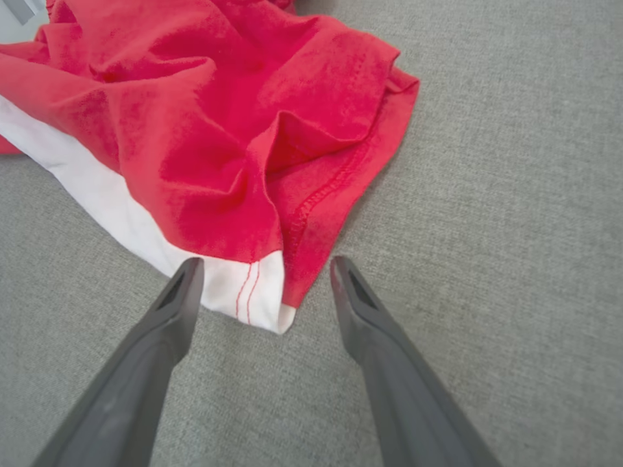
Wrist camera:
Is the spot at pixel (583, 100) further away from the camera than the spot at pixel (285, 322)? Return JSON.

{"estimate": true}

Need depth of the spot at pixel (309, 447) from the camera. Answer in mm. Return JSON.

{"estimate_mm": 103}

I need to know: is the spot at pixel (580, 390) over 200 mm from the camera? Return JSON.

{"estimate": false}

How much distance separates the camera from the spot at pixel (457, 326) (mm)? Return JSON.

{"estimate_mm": 114}

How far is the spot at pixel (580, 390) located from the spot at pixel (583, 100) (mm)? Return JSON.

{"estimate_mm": 134}

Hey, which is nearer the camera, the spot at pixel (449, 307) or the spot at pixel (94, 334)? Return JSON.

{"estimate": "spot at pixel (449, 307)"}

